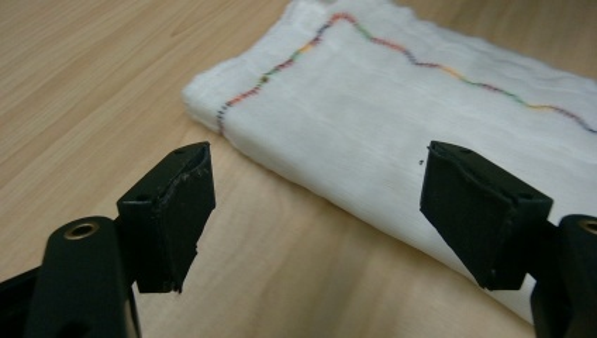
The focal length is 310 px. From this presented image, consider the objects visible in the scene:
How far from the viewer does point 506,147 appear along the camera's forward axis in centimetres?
14.9

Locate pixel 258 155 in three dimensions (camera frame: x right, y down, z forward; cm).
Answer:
(-2.1, -0.7, 16.0)

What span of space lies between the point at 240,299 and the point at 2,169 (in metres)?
0.16

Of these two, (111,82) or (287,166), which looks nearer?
(287,166)

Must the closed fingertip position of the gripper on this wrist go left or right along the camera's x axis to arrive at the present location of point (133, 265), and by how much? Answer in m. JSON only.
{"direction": "left", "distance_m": 0.048}

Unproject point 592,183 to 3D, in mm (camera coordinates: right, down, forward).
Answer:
(136, 7, 140)

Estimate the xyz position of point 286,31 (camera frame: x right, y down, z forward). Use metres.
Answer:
(-0.008, -0.092, 0.204)

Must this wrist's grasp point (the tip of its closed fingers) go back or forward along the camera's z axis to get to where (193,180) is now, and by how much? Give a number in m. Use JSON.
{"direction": "back", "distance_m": 0.027}

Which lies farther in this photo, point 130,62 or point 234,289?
point 130,62

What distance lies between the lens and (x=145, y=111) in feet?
0.61

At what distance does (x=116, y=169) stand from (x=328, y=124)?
11.9 centimetres

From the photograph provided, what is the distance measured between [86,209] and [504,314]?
0.20m

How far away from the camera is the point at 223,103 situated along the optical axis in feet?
0.54

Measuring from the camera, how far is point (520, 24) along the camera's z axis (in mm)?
203

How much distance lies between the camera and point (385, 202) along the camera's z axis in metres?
0.14

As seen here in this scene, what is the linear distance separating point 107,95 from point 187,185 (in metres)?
0.15

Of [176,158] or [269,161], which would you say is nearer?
[176,158]

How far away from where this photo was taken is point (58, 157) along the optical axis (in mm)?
173

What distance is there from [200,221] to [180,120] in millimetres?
110

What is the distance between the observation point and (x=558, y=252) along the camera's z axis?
0.06 meters

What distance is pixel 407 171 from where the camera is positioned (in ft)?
0.46

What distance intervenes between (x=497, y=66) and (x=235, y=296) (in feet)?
0.62

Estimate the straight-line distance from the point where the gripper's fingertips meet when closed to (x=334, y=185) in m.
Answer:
0.03

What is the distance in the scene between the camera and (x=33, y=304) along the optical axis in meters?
0.05

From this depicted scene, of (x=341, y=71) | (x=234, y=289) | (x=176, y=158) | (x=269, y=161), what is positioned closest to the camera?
(x=176, y=158)

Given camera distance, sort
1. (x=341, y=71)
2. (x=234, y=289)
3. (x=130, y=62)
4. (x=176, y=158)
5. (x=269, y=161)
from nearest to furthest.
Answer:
(x=176, y=158) < (x=234, y=289) < (x=269, y=161) < (x=341, y=71) < (x=130, y=62)

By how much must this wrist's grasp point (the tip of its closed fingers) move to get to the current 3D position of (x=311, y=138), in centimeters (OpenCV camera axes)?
(-0.3, -1.7, 4.4)
